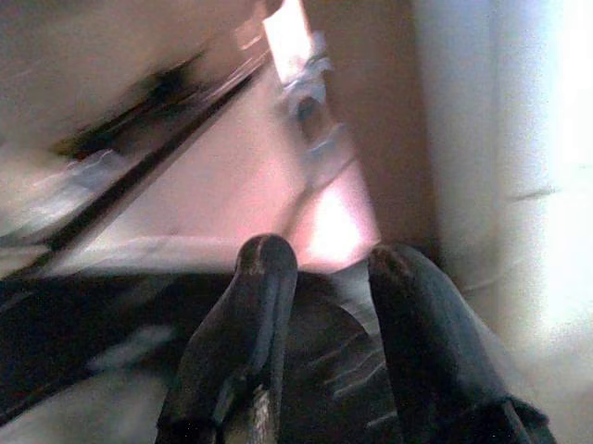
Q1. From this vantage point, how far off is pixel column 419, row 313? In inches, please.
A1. About 2.8 inches.

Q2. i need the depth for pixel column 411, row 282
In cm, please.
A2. About 7.5 centimeters.

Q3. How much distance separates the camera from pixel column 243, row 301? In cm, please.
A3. About 7.0 centimeters.

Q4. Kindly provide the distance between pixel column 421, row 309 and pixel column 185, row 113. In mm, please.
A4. About 940 millimeters.

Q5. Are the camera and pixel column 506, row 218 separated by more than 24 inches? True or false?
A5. False.

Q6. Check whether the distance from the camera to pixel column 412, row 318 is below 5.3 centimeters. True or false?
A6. False.

